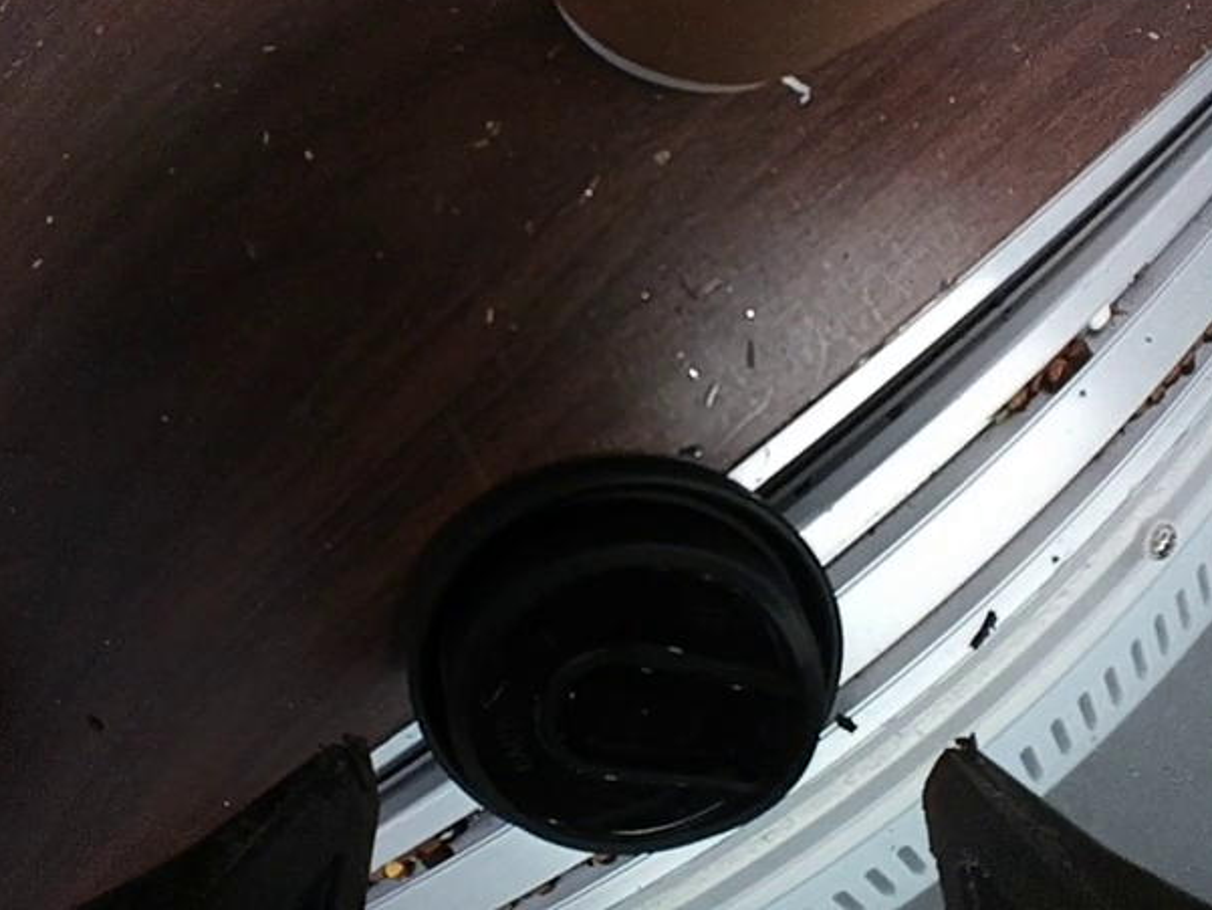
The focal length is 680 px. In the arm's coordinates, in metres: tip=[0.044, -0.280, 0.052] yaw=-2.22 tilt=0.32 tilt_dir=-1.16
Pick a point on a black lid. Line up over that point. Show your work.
Black lid: pixel (628, 636)
Spot straight below the gripper: (629, 706)
Gap right in the image ≈ 0.000 m
Gap up in the image ≈ 0.015 m
Image right, in the arm's axes = (cos(yaw), sin(yaw)) = (cos(-2.22), sin(-2.22)) = (-0.605, -0.797)
Image up, in the arm's axes = (-sin(yaw), cos(yaw)) = (0.797, -0.605)
Move = gap right × image right + gap up × image up = 0.000 × (-0.605, -0.797) + 0.015 × (0.797, -0.605) = (0.012, -0.009) m
New position = tip + move = (0.044, -0.280) + (0.012, -0.009) = (0.056, -0.289) m
Length of the move = √(0.012² + (-0.009)²) = 0.015 m
Lined up already (within 0.02 m)? 0.015 < 0.02, so yes
